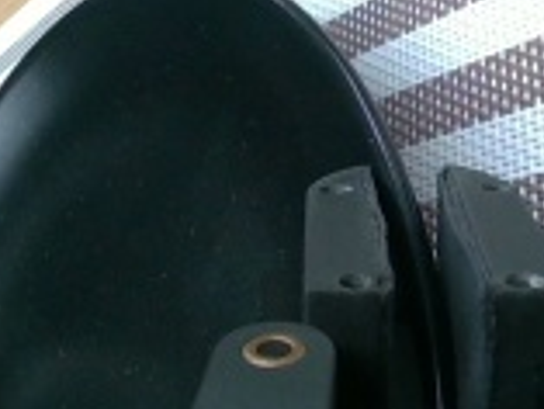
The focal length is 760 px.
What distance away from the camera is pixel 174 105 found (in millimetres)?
185

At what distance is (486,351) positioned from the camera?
0.073 metres

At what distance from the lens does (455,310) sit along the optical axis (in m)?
0.084

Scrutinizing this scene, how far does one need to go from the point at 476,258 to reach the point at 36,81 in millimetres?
172

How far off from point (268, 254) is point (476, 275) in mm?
77

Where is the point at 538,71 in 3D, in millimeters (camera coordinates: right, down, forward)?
(43, -22, 118)

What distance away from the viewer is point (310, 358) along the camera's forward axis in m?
0.067

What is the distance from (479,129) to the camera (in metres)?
0.125

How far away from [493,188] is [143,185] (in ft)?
0.384

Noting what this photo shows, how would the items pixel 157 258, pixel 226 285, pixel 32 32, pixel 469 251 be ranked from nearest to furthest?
pixel 469 251 → pixel 226 285 → pixel 157 258 → pixel 32 32

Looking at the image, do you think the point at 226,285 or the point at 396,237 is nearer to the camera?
the point at 396,237

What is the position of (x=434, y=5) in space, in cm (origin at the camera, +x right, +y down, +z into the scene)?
(3.1, -3.7, 13.8)

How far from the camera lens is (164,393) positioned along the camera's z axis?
0.578ft

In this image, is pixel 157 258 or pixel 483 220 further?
pixel 157 258

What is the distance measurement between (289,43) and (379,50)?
0.018m

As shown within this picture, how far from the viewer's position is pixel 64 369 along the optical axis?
8.03 inches

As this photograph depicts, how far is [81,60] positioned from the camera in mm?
208

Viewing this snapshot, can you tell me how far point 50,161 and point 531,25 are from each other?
146mm

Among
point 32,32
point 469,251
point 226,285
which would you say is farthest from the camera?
point 32,32

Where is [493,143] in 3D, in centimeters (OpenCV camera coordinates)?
(3.7, -1.0, 12.2)

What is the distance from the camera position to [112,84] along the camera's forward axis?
203 mm

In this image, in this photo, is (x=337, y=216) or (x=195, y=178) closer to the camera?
(x=337, y=216)

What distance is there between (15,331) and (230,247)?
86mm
